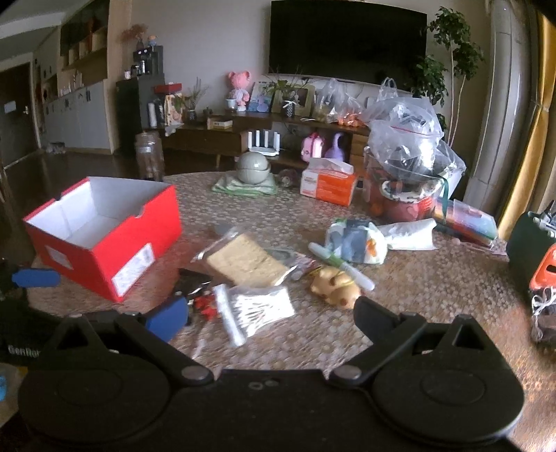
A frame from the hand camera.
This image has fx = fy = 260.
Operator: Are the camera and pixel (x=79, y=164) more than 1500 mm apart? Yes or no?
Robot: Yes
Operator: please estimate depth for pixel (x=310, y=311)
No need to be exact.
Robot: Roughly 360 mm
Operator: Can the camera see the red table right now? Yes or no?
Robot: No
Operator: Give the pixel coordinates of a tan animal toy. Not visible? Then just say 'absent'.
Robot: (x=335, y=287)
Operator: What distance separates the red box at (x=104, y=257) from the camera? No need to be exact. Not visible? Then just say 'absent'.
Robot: Roughly 301 mm
